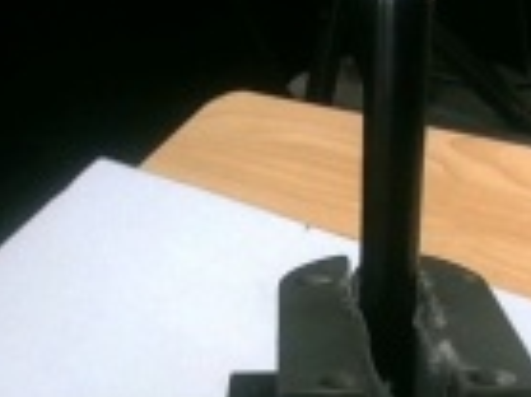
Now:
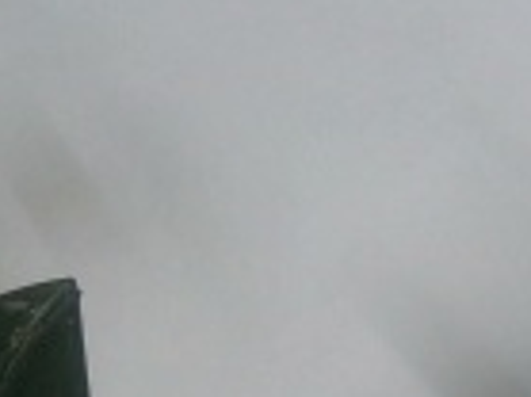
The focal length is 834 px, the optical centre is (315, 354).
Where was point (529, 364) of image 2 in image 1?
out of view
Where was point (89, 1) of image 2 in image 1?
out of view
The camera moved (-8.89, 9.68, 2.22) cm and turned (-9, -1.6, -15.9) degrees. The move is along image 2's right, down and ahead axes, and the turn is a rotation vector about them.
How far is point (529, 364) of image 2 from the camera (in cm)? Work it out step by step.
Same point in image 1: out of view, so can't triangulate
Depth: about 22.7 cm
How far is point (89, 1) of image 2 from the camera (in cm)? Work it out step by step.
Same point in image 1: out of view, so can't triangulate
Depth: about 41.0 cm
